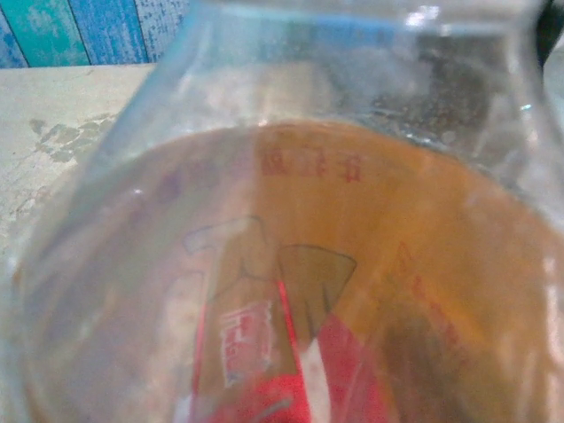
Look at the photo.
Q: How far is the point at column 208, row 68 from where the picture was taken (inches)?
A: ~14.7 inches
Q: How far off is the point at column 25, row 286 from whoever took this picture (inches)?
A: ~7.8 inches
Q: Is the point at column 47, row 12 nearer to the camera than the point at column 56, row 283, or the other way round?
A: the point at column 56, row 283
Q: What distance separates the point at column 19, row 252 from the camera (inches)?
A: ~8.4 inches
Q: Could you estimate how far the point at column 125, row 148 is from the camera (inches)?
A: ~11.7 inches
